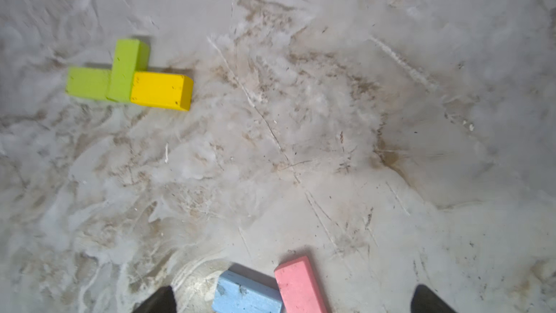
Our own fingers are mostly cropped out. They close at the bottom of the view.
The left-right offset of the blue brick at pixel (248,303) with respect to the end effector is 4 cm left.
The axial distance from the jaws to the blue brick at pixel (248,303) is 7 cm.
